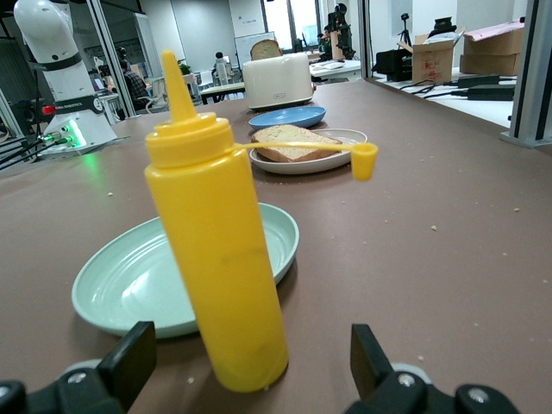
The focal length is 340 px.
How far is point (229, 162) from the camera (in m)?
0.139
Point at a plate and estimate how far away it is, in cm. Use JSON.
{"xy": [129, 284], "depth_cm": 29.6}
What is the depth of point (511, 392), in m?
0.169
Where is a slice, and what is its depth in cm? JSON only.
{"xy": [280, 133], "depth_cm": 60.8}
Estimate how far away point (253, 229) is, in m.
0.157
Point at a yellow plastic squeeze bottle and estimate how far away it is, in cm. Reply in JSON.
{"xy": [198, 174], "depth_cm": 13.3}
